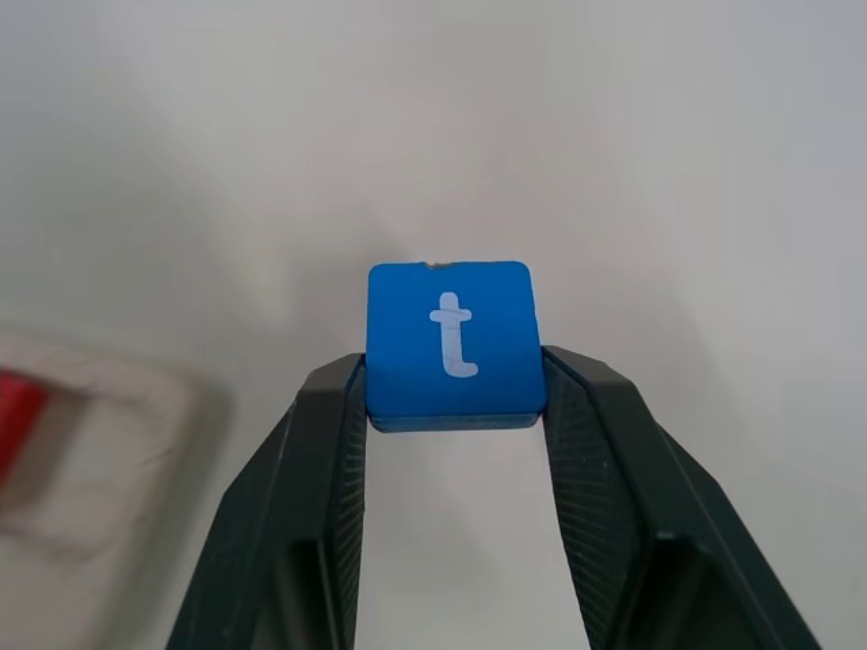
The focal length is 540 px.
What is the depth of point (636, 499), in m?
0.06
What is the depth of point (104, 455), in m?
0.13
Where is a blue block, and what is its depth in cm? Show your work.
Pixel: (453, 331)
Edge pixels: (367, 348), (539, 343)
Size in the image = √((539 − 367)² + (348 − 343)²) = 172 px
Actual size ≈ 3.1 cm
Depth = focal length × actual size / size in the image = 540 × 3.1 / 172 = 9.7 cm
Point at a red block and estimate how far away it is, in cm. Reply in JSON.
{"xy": [22, 396], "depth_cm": 14.2}
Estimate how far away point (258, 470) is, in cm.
6.6
